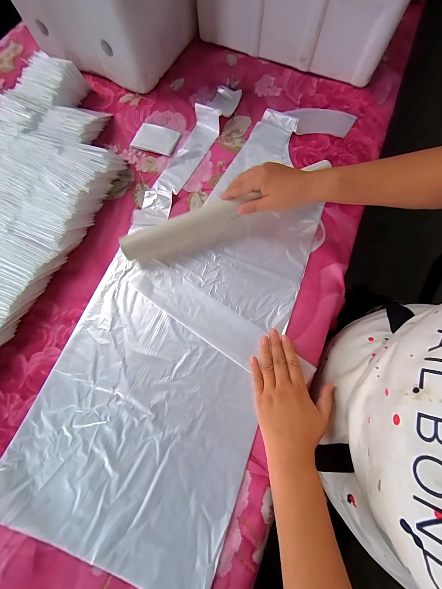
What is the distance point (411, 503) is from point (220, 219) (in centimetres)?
36.5

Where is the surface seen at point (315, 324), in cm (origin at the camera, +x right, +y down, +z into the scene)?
(14.5, 4.6, 35.1)

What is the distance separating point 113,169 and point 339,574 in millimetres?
585

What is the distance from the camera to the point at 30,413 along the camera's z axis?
31.8 cm

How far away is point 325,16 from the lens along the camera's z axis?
0.41 metres

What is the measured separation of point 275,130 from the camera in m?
0.45

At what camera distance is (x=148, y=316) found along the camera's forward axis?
0.36 m

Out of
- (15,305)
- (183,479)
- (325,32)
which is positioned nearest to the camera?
(183,479)

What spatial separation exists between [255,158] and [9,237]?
0.43m

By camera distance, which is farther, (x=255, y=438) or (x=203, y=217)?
(x=203, y=217)

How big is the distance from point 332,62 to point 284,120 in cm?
15.8

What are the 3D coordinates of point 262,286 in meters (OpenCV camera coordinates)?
(0.066, -0.013, 0.369)

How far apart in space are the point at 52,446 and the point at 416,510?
1.300 feet

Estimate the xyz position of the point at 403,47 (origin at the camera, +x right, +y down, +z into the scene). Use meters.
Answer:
(0.440, -0.594, 0.551)

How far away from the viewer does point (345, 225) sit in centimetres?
39.9

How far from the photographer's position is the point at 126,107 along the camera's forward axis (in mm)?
475

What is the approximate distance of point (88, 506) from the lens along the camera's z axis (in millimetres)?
289

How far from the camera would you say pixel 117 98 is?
1.575 feet

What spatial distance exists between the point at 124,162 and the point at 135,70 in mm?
185

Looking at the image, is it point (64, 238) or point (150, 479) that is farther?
point (64, 238)

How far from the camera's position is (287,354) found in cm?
31.3

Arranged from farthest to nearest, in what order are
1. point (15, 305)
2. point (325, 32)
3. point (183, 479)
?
point (325, 32) → point (15, 305) → point (183, 479)
